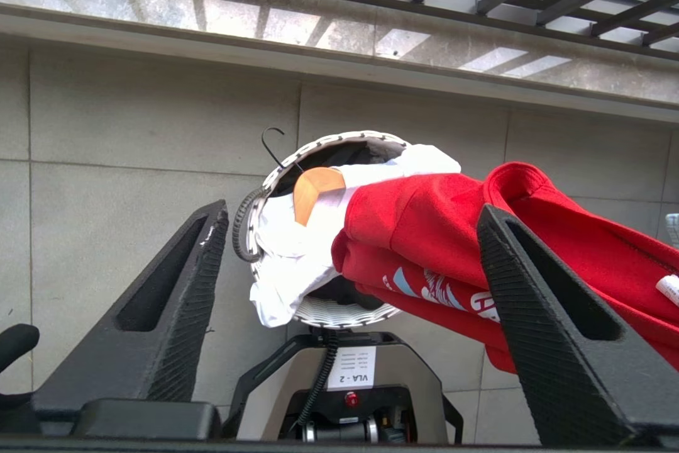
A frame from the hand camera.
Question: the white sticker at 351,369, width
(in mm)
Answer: 97 mm

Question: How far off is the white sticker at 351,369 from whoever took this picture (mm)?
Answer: 891 mm

